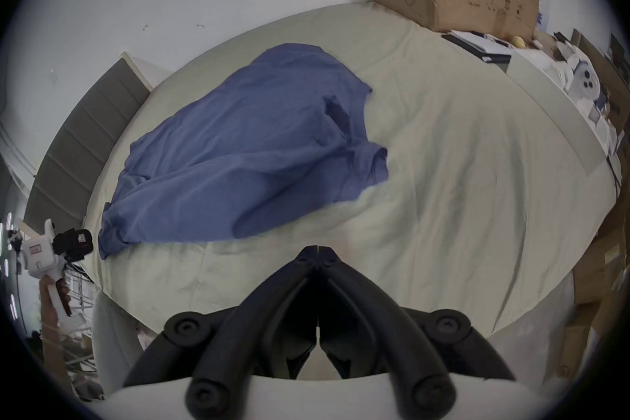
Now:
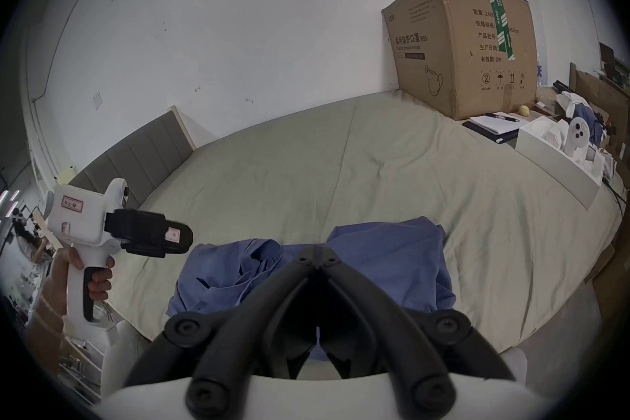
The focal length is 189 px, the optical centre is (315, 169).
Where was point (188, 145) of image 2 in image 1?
[143, 88]
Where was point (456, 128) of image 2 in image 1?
[432, 38]
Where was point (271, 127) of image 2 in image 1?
[223, 49]
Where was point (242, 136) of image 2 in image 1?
[194, 64]
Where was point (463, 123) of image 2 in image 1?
[442, 35]
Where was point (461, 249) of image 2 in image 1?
[425, 184]
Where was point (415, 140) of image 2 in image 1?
[378, 45]
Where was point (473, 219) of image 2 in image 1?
[446, 144]
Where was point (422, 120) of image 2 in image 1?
[391, 27]
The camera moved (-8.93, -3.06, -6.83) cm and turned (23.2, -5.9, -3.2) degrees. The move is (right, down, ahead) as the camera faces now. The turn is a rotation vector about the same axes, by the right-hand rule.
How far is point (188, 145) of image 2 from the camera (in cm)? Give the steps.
In image 1: (143, 88)
Lens distortion: too large to triangulate
Estimated depth ≈ 121.0 cm
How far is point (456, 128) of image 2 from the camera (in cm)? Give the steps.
In image 1: (432, 38)
Lens distortion: too large to triangulate
Estimated depth ≈ 47.9 cm
